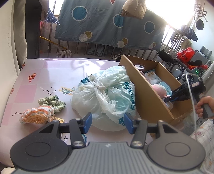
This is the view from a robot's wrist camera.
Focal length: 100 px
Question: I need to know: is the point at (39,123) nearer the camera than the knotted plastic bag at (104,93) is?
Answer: Yep.

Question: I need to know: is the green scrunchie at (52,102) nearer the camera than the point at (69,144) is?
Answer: Nope.

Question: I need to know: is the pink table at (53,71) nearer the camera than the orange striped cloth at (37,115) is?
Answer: Nope.

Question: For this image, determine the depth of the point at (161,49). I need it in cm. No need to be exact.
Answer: 168 centimeters.

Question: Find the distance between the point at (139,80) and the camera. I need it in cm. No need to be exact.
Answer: 36 centimeters.

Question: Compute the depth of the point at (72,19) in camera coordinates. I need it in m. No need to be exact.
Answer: 1.05 meters.

